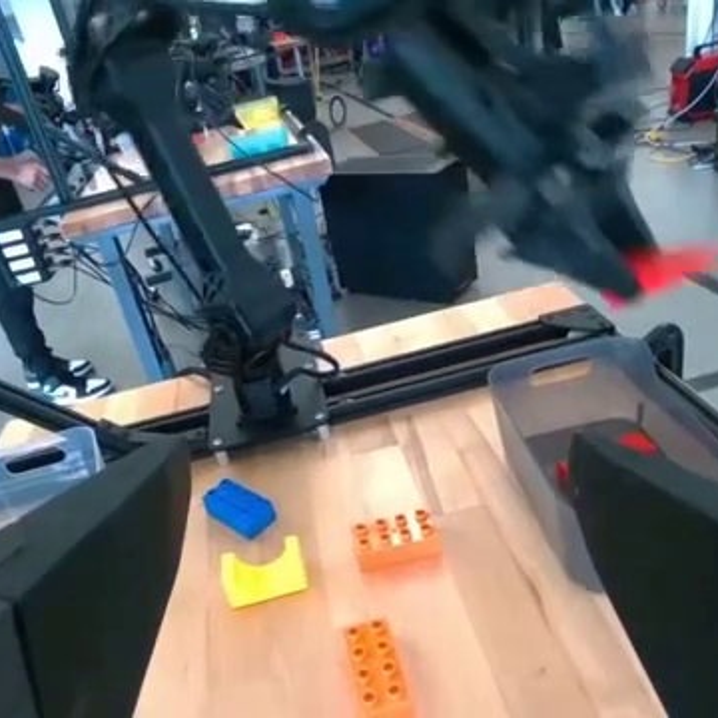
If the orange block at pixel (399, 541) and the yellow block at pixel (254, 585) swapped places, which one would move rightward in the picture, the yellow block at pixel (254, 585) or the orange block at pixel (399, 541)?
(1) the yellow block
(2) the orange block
(1) the yellow block
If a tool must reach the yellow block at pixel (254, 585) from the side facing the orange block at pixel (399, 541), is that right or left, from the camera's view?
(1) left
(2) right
(2) right
